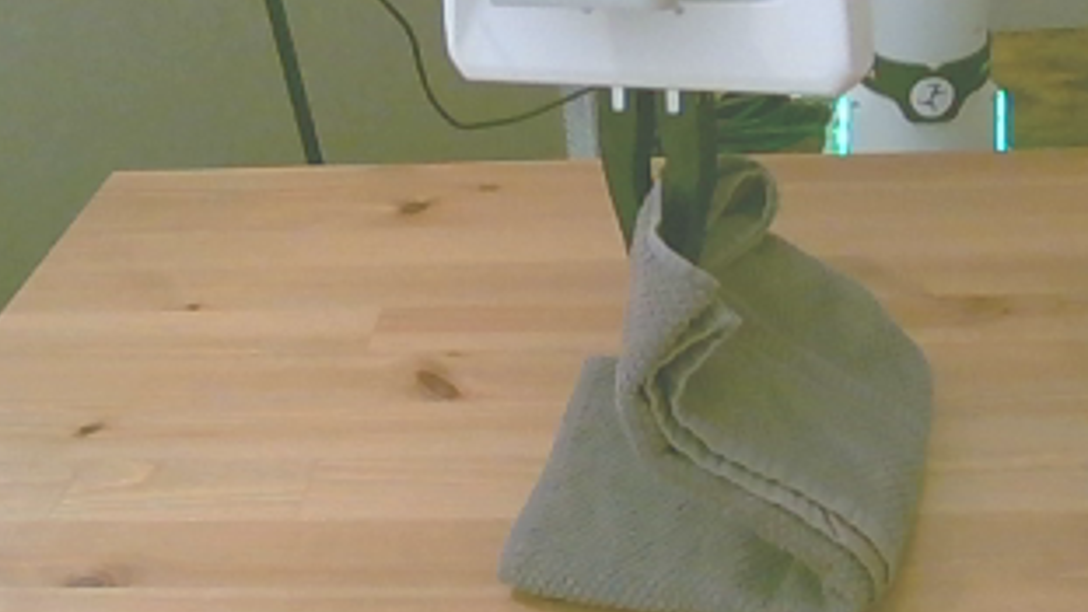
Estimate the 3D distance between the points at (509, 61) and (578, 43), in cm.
3.9
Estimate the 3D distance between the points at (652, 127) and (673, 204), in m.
0.039
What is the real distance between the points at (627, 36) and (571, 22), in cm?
2.9
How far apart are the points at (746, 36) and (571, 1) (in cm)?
8.6
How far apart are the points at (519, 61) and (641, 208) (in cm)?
8.8
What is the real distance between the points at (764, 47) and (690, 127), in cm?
6.7
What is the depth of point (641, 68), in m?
0.610
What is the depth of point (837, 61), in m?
0.574
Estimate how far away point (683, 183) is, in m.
0.645
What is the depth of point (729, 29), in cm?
58.8
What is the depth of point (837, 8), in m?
0.569
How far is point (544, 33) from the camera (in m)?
0.625
